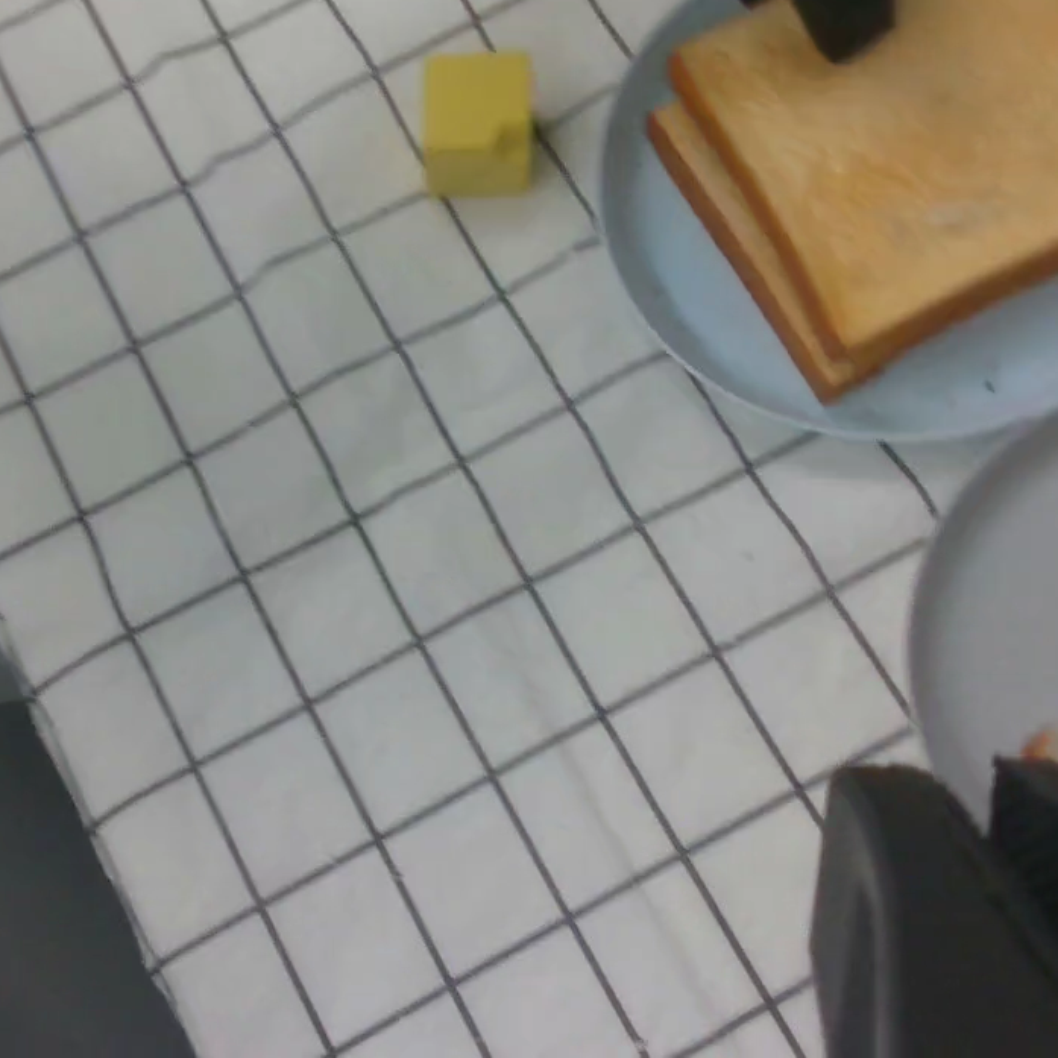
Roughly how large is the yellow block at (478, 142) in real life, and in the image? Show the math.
Actual span ≈ 4.6 cm
Edges: (478, 53), (478, 195)
Apparent span = 195 - 53 = 142 px
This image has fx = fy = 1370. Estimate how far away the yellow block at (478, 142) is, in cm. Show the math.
Distance from the camera = focal length * actual span / apparent span = 1370 * 4.6 / 142 = 44.4 cm
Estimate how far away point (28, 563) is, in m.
0.462
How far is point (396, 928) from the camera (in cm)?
41.6
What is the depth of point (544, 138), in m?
0.488
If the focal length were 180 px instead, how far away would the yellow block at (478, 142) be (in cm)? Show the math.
Distance from the camera = focal length * actual span / apparent span = 180 * 4.6 / 142 = 5.8 cm
